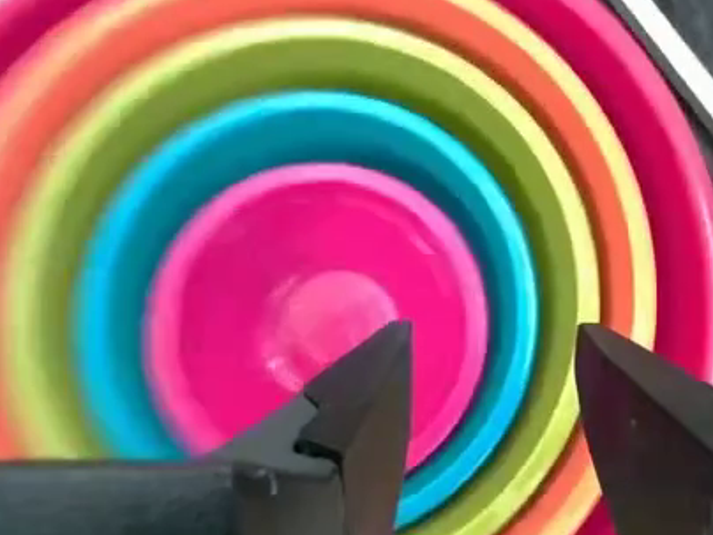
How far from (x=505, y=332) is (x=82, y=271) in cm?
15.5

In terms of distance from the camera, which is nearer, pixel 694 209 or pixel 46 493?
pixel 46 493

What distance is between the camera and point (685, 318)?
0.171 m

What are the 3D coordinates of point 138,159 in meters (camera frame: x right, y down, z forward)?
(-0.082, -0.042, 0.230)

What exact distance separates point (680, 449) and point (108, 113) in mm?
212

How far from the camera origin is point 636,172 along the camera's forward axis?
0.187 m

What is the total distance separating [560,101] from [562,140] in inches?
0.55

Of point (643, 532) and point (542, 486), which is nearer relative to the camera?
point (643, 532)

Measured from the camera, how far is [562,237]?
19.6cm

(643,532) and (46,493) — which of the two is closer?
(46,493)

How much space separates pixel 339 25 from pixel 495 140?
0.075 m

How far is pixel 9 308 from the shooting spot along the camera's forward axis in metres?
0.204

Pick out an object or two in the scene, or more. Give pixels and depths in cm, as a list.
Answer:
- magenta pink bowl [290,311]: 23.9 cm

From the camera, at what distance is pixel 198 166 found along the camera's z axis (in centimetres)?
23.1

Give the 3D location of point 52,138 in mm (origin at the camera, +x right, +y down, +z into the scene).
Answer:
(-106, -46, 214)

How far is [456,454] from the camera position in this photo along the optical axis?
0.196 m

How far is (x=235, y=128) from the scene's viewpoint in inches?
8.99

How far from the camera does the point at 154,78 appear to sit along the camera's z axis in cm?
21.8
